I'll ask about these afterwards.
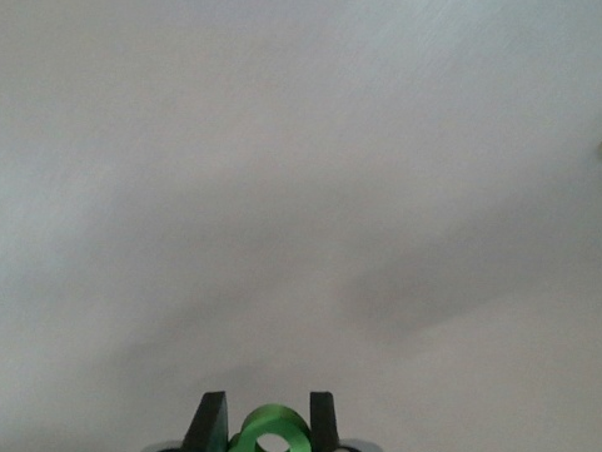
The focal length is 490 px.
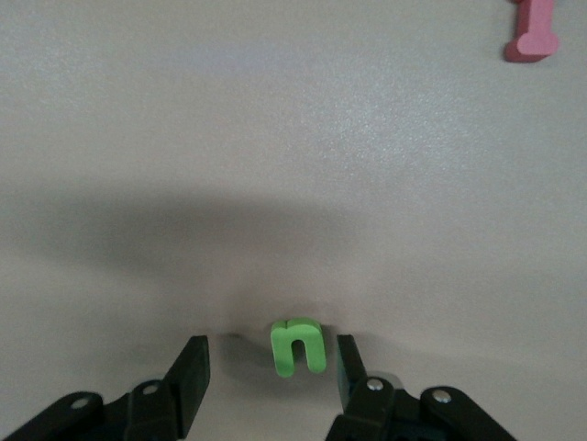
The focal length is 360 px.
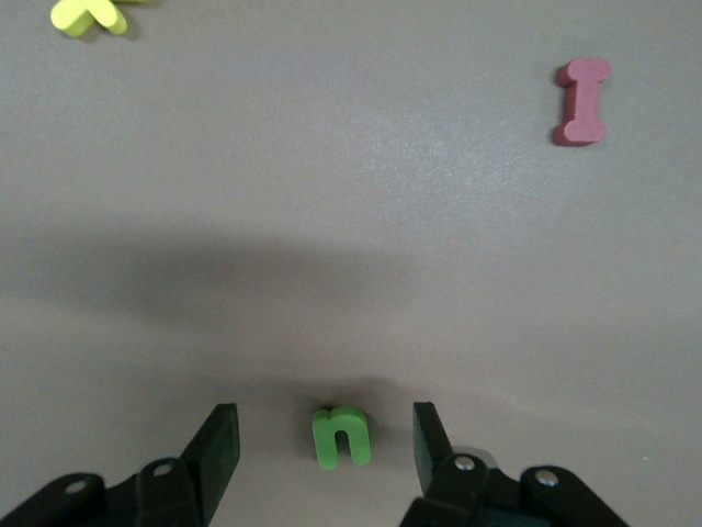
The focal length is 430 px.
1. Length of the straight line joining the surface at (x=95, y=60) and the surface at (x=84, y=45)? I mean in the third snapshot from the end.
Approximately 0.008 metres.
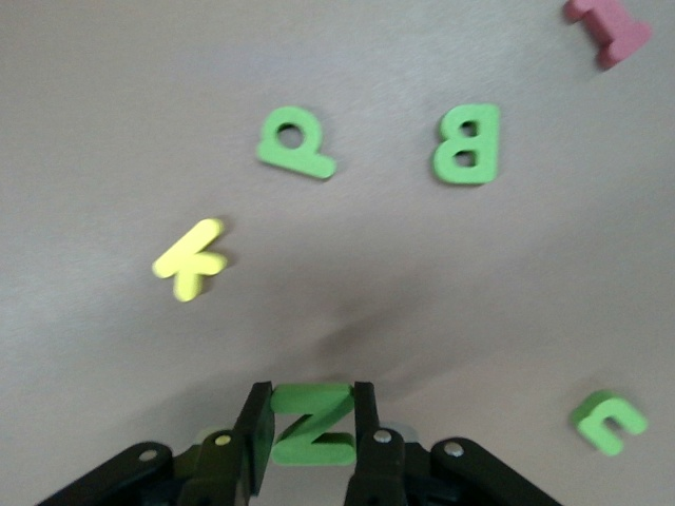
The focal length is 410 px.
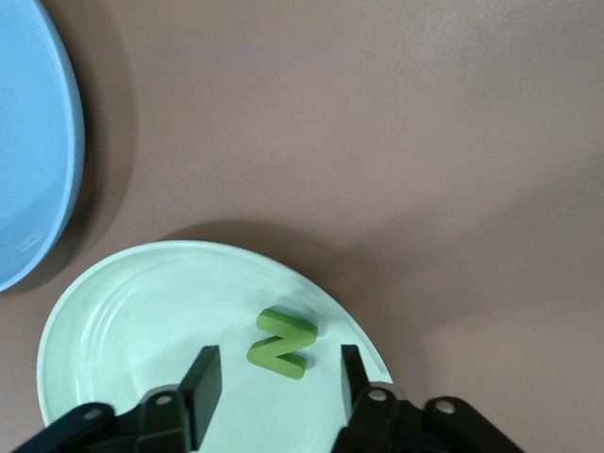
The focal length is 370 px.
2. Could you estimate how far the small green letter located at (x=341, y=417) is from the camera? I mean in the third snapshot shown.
The depth is 0.177 metres.
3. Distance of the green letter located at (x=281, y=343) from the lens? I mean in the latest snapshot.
Close to 0.190 metres.
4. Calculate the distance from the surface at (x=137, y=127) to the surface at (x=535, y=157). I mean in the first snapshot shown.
Straight line: 0.174 metres.
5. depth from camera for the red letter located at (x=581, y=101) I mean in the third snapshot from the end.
The depth is 0.165 metres.
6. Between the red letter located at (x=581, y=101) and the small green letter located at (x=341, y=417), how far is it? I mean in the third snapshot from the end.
0.159 metres or so.
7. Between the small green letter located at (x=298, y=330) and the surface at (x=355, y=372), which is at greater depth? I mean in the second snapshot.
It would be the small green letter located at (x=298, y=330).
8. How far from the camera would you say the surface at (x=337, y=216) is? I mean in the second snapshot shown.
0.156 metres or so.
